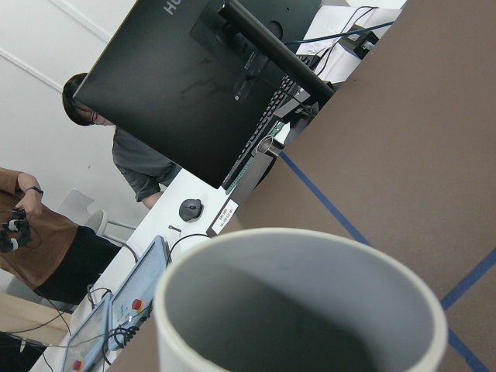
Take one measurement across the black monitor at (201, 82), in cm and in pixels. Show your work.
Actual span: about 31.2 cm
Opposite edges: (118, 29), (258, 119)
Span in pixels = sqrt((258 - 118)^2 + (119 - 29)^2) = 166 px
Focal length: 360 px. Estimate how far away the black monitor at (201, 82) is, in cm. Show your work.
Distance = focal length * actual span / span in pixels = 360 * 31.2 / 166 = 67.7 cm
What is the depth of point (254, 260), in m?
0.16
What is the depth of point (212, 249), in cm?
15.0
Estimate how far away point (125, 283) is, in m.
1.17
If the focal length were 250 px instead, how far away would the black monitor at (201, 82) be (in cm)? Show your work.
Distance = focal length * actual span / span in pixels = 250 * 31.2 / 166 = 47.0 cm
